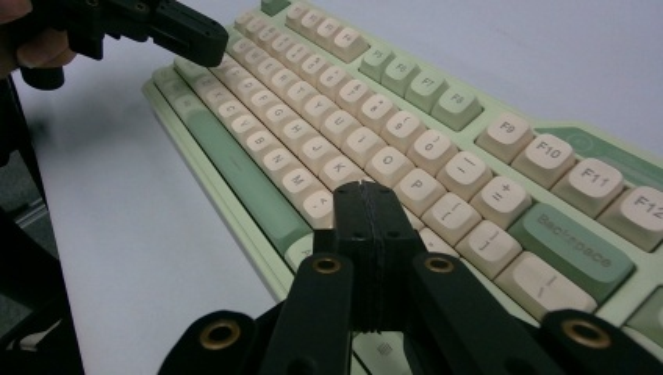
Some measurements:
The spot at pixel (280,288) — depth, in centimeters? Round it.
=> ~15 centimeters
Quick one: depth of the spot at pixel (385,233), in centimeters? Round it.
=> ~7 centimeters
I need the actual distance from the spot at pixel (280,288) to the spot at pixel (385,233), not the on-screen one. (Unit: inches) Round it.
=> ~3 inches
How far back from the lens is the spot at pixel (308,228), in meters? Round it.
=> ~0.15 meters
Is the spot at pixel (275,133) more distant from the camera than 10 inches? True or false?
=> false
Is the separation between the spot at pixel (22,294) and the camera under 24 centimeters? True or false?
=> false
